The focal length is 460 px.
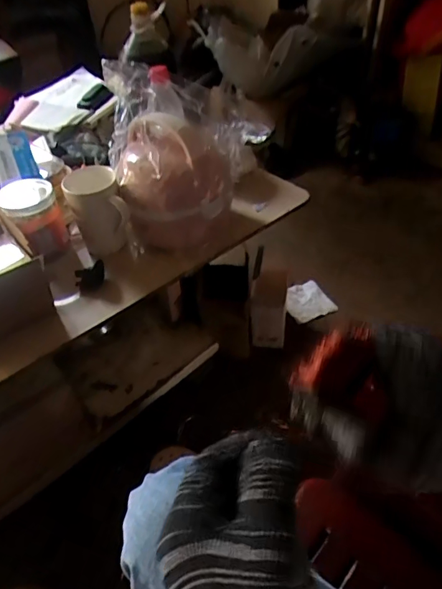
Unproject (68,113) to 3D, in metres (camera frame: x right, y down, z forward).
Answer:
(-0.321, -0.381, 0.957)

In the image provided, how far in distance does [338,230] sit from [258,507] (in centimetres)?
109.4

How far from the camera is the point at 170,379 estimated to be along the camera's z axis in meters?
0.94

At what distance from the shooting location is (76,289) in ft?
2.29

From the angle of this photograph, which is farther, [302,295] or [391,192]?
[391,192]

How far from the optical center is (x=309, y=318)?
118.0 centimetres

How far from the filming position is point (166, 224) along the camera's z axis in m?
0.66

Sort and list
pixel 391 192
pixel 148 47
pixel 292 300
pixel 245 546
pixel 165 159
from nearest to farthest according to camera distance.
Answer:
pixel 245 546 → pixel 165 159 → pixel 148 47 → pixel 292 300 → pixel 391 192

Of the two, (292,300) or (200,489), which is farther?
(292,300)

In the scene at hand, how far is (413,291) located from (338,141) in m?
0.68

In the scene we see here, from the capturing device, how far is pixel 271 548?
198 millimetres

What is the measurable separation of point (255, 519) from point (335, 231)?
1.09m

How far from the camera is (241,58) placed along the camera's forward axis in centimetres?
139.7

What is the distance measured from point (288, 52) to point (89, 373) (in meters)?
1.07

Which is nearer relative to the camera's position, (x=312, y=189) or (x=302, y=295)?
(x=302, y=295)

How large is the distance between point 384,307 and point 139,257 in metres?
0.74

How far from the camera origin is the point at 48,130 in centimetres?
93.8

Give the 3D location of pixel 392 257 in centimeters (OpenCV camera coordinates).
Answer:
(47.2, -10.2, 125.5)

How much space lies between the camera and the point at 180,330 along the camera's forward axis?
1006mm

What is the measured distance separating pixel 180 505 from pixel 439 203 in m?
1.59

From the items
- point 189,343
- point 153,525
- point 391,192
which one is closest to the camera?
point 153,525

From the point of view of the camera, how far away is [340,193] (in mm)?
1558

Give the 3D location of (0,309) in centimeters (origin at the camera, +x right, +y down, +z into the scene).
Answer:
(-28.9, 1.9, 59.9)
